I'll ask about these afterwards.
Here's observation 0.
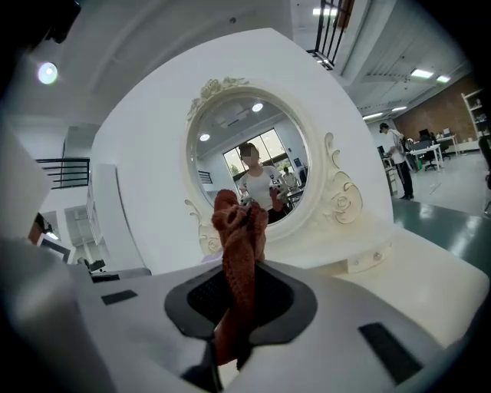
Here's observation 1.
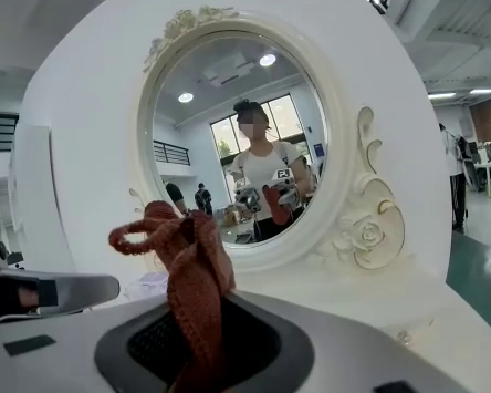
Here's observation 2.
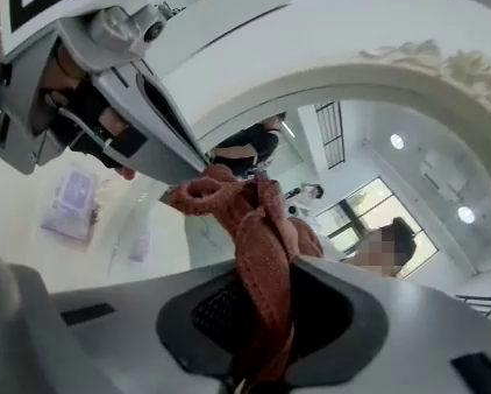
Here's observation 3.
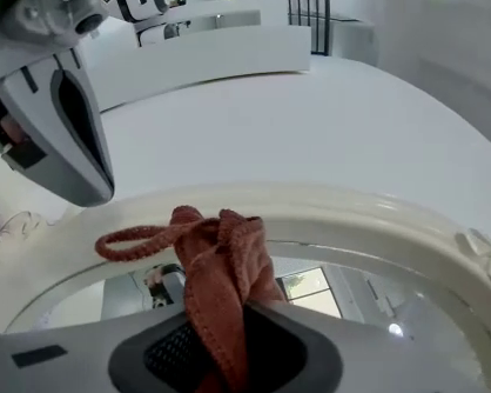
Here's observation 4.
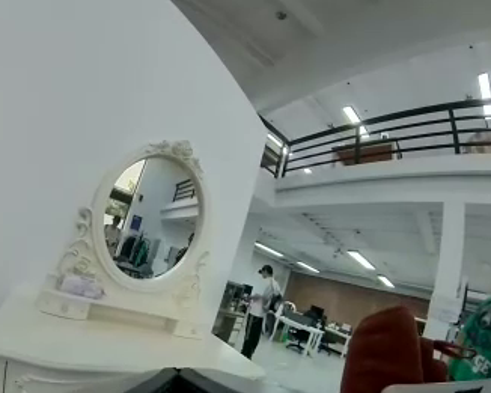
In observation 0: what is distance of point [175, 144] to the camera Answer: About 464 millimeters
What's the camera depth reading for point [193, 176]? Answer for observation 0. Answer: About 466 millimeters
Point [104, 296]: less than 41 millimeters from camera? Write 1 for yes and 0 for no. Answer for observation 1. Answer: 0
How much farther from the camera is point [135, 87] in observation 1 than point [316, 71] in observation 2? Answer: 183 millimeters
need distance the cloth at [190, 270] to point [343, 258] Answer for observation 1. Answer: About 330 millimeters
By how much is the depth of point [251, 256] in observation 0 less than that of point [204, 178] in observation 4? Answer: 987 millimeters
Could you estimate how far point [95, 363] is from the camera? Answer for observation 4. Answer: About 356 millimeters
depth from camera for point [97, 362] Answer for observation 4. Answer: About 365 millimeters
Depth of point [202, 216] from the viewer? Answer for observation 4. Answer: About 1062 millimeters
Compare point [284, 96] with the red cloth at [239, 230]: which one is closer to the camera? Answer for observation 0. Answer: The red cloth at [239, 230]
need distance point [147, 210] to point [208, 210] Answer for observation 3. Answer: About 55 millimeters
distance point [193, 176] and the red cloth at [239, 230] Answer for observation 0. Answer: About 447 millimeters
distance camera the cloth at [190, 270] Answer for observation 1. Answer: About 79 millimeters
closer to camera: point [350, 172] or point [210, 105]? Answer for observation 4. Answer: Point [210, 105]
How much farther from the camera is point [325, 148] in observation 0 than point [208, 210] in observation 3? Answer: 162 millimeters
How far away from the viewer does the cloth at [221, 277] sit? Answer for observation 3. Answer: About 86 millimeters
